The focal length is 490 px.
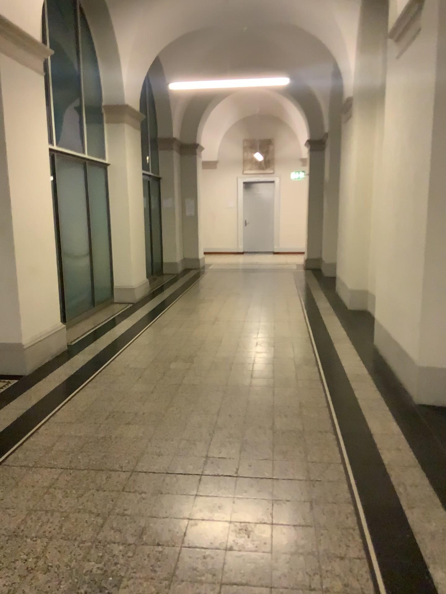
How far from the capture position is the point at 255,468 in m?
2.80

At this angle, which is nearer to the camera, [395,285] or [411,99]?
[411,99]

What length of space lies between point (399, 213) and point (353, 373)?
1.42 metres

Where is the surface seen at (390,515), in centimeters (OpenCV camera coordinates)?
(81, 108, 236)

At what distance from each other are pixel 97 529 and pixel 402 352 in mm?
2840

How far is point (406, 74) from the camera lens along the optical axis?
3.90m

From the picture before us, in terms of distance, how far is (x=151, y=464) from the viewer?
2.87 meters

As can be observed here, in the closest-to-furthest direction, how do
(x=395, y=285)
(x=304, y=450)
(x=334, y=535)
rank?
(x=334, y=535) < (x=304, y=450) < (x=395, y=285)

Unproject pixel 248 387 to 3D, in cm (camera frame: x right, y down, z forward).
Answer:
(22, 80, 406)

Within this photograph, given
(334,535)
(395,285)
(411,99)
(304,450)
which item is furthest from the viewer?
(395,285)

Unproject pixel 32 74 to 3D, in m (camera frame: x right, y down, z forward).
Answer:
(-1.72, -1.96, 4.46)

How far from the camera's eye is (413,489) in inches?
101

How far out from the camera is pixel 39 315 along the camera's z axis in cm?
484

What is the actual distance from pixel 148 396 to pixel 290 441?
50.4 inches

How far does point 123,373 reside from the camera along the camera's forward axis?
4441mm

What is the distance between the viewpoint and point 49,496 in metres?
2.56

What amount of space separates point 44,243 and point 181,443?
258 centimetres

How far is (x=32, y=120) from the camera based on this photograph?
175 inches

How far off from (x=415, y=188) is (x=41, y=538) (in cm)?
334

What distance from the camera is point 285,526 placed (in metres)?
2.30

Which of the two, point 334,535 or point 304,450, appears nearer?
point 334,535

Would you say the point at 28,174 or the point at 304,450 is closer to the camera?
the point at 304,450

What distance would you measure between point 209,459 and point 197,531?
0.65 m
